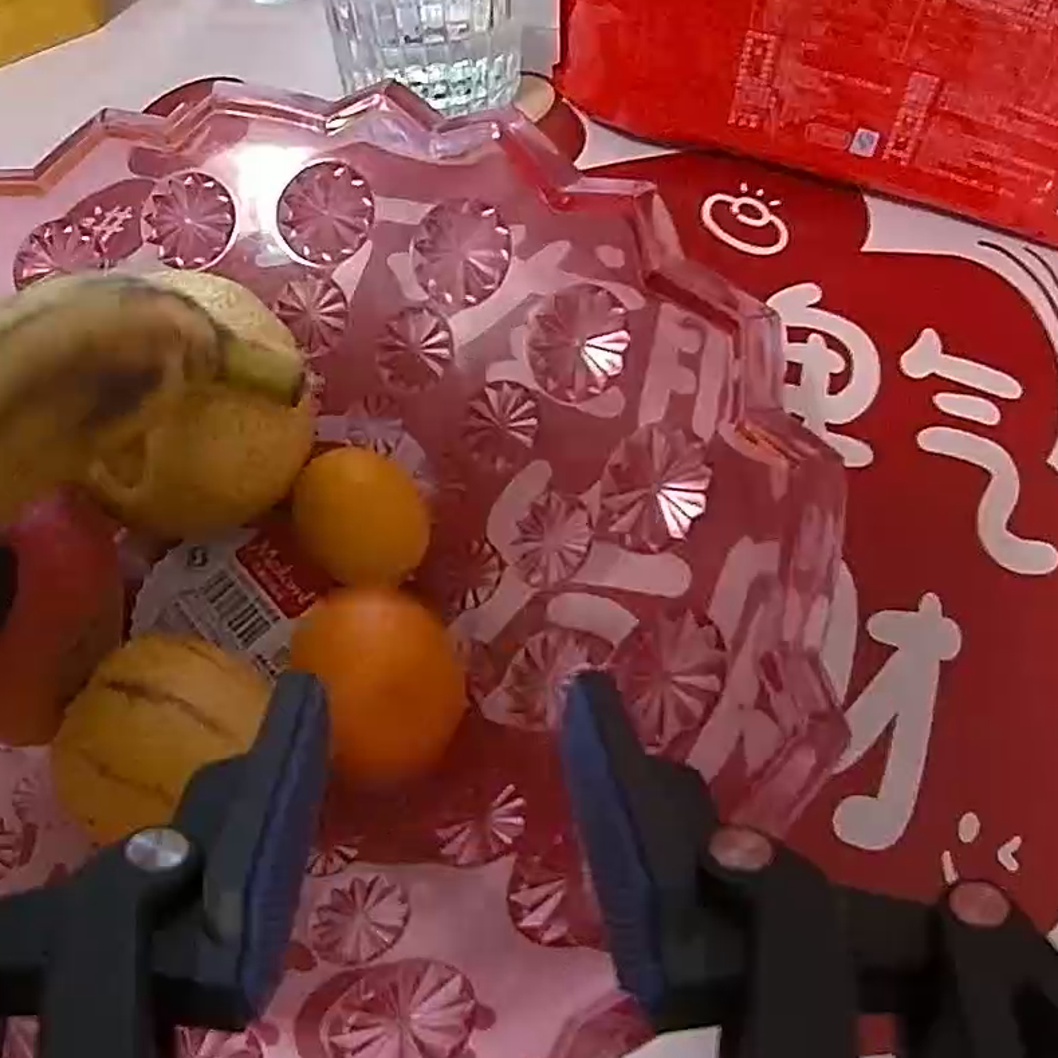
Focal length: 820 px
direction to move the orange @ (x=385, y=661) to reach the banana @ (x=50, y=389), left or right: left
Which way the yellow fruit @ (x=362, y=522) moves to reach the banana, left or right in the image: left.
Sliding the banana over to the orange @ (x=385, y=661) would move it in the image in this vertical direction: down.
